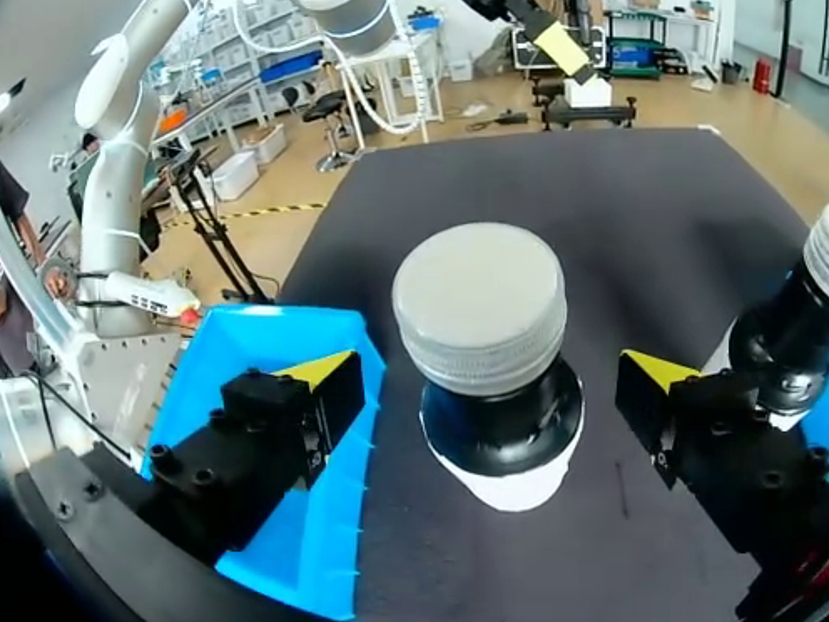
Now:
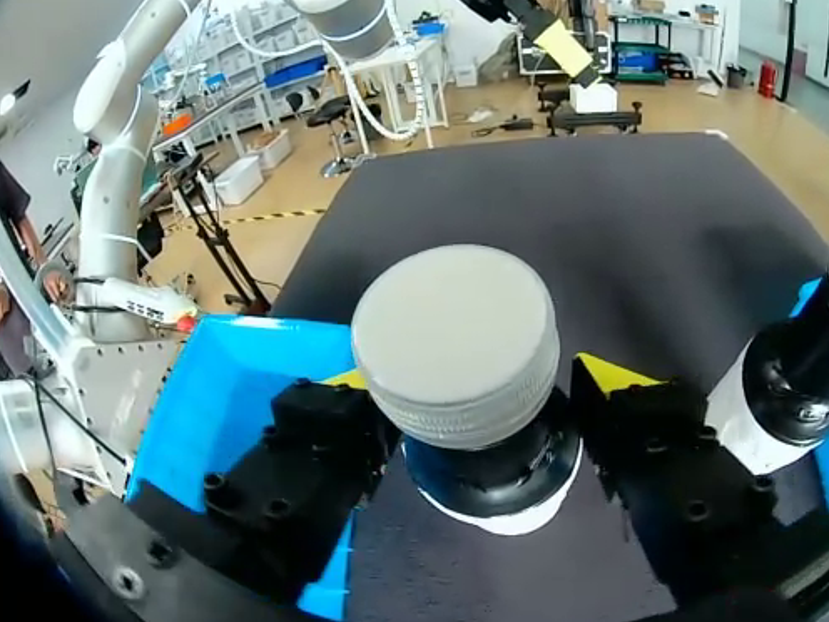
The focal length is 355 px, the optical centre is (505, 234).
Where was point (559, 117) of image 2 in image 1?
[553, 112]
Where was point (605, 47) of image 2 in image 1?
[600, 42]
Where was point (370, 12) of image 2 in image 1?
[372, 10]
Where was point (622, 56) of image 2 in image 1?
[617, 50]
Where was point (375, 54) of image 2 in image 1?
[375, 50]
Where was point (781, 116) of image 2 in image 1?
[775, 112]
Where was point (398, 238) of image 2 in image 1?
[400, 229]
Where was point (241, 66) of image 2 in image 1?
[236, 61]
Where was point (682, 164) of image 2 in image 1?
[675, 159]
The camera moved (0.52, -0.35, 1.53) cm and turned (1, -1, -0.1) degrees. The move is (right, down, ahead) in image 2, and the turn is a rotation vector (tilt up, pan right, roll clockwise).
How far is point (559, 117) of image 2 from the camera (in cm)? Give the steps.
In image 1: (553, 112)
Lens distortion: small
Corrected for the turn = (553, 112) rotated by (-1, 1, 0.1) degrees = (559, 119)
Disparity in y = 119 − 117 = 2 px, too small to triangulate
Depth ≈ 224.4 cm
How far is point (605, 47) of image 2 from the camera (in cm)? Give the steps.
In image 1: (600, 42)
Lens distortion: too large to triangulate
Depth ≈ 305.5 cm
